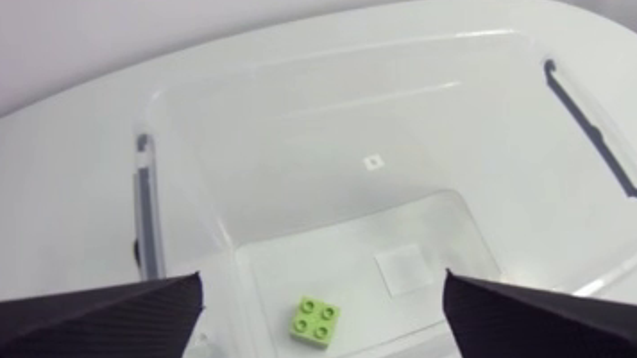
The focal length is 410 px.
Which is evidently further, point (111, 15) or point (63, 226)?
point (111, 15)

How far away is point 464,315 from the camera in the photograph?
0.302 ft

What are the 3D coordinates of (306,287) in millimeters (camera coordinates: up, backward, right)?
(-91, -333, -10)

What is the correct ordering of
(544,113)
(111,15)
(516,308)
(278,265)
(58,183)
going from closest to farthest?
(516,308), (544,113), (278,265), (58,183), (111,15)

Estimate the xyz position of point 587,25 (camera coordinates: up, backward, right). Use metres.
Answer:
(0.290, -0.605, 0.509)

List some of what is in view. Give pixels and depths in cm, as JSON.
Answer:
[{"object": "lime brick", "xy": [315, 319], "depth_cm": 29.7}, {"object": "container", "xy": [607, 219], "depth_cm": 22.7}]

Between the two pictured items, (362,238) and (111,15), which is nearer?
(362,238)

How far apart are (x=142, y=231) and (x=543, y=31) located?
0.665 m

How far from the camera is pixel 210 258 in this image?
0.879 ft

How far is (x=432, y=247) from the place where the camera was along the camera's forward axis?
355 millimetres

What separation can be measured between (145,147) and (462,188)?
306mm

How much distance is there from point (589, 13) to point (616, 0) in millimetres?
349

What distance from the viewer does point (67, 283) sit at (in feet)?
1.064

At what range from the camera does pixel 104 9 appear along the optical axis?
0.424 meters

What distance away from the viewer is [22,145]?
0.420 metres

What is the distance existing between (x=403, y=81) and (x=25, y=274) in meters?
0.394

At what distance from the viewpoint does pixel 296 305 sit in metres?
0.325

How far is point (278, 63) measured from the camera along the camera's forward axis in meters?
0.230
